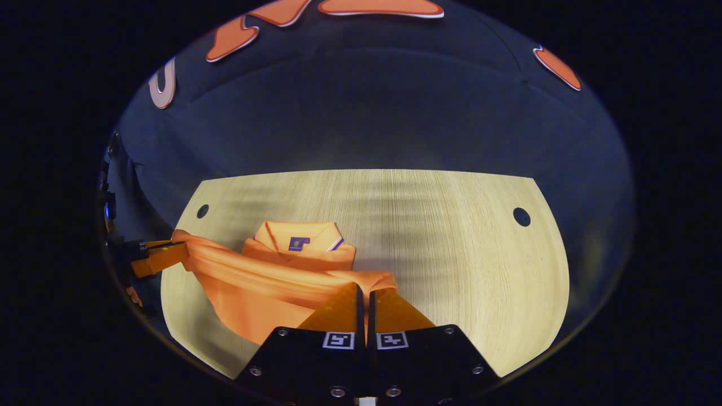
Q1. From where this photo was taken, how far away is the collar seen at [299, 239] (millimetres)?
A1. 315

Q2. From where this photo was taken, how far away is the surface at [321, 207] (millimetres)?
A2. 366

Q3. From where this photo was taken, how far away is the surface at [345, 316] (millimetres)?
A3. 90

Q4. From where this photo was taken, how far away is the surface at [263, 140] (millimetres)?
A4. 330

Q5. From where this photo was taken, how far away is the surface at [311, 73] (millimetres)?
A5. 187

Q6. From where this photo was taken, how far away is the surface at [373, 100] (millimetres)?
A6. 237

